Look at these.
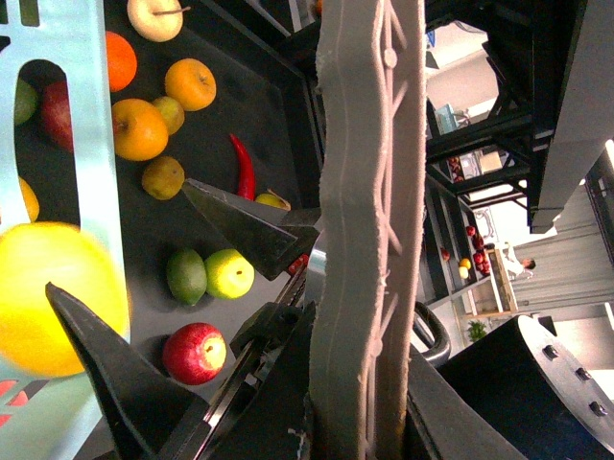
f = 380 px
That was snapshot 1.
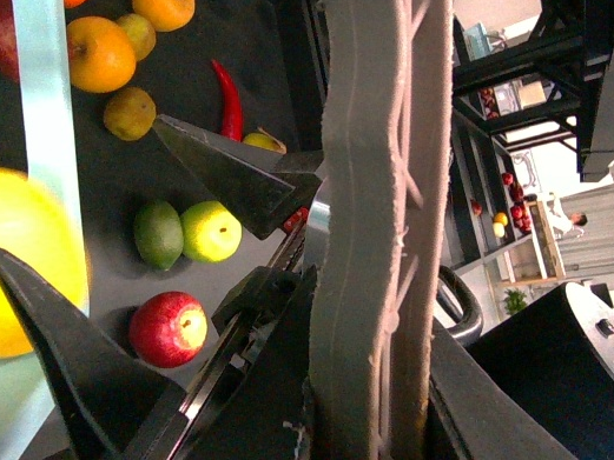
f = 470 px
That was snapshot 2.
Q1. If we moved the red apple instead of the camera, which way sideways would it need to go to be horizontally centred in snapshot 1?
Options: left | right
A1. right

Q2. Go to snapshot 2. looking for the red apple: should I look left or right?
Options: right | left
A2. left

